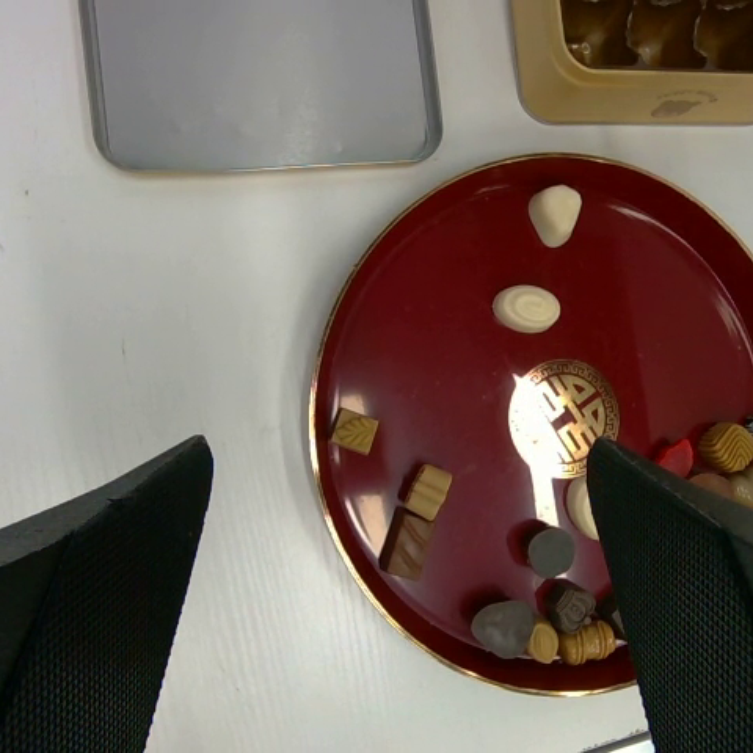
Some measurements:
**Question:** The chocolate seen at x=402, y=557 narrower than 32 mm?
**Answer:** Yes

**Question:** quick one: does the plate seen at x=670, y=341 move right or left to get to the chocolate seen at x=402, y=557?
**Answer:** Left

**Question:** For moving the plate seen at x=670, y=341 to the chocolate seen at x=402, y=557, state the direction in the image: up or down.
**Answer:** Down

